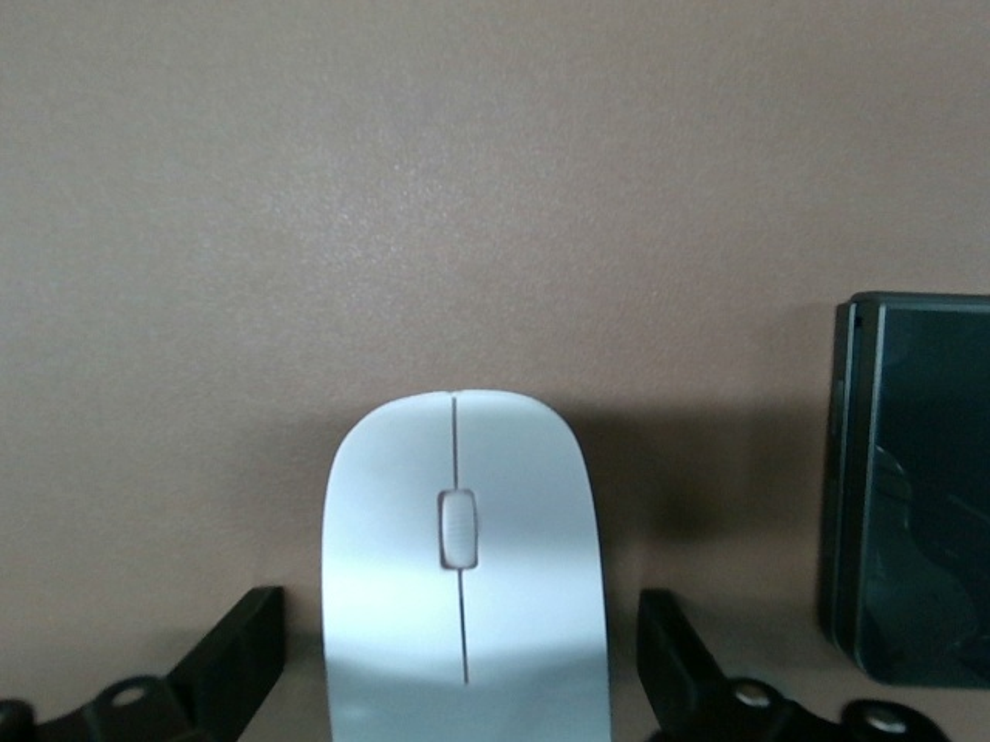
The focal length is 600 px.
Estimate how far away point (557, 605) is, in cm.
12.7
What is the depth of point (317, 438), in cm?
13.9
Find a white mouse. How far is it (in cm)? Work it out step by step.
Location: (466, 603)
Endpoints: (321, 573), (598, 564)
Size in pixels = sqrt((598 - 321)**2 + (573 - 564)**2) = 277 px
Physical size ~ 5.9 cm
Distance from the camera = focal length * physical size / size in pixels = 600 * 5.9 / 277 = 12.8 cm
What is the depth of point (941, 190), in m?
0.137
